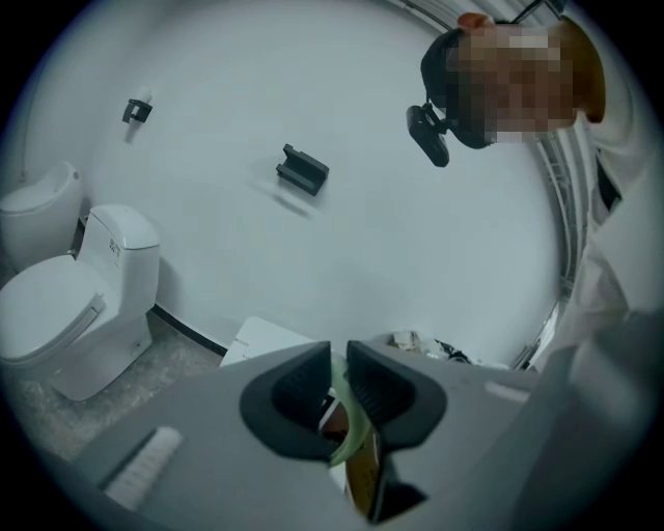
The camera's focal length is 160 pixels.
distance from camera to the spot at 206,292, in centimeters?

The spot at 206,292 sits about 64.8 centimeters away.

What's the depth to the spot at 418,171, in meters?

Approximately 0.574 meters.

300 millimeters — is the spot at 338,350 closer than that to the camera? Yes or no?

no

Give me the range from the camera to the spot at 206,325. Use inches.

About 27.6 inches from the camera.

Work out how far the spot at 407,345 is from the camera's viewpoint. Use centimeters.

Roughly 72.4 centimeters.

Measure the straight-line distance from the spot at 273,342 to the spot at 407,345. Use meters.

Looks like 0.650 meters.

